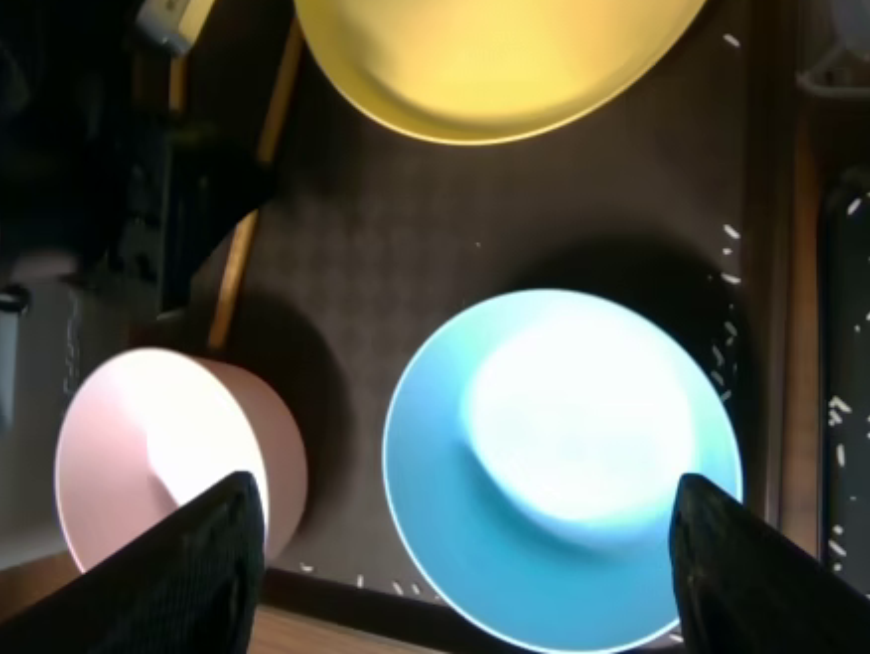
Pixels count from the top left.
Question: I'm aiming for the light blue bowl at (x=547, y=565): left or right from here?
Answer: right

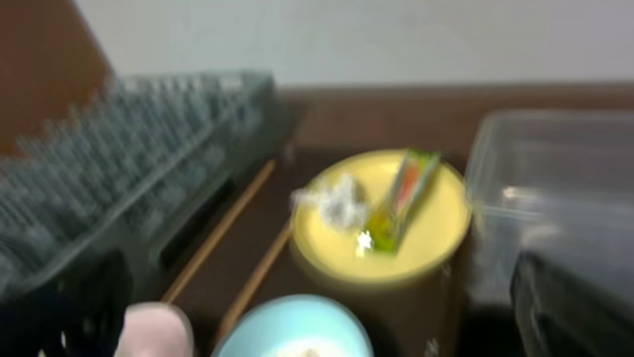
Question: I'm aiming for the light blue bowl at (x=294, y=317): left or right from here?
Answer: left

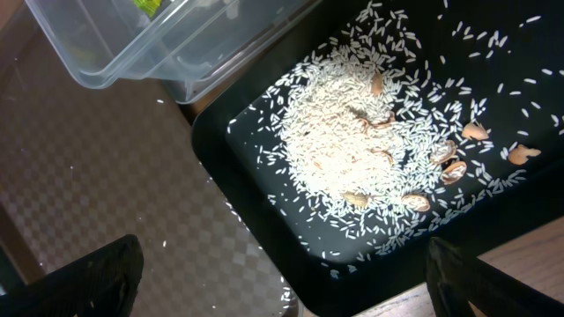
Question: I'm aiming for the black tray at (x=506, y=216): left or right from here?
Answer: right

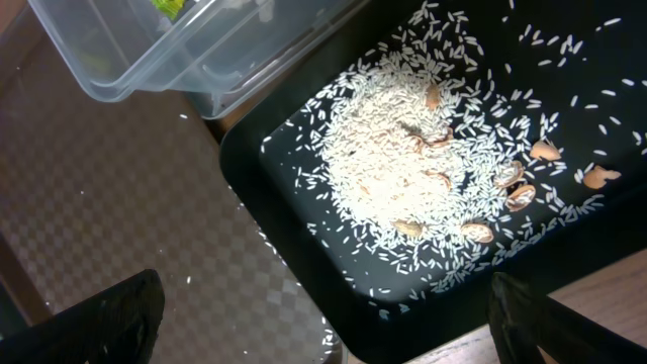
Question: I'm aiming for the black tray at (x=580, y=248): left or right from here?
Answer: right

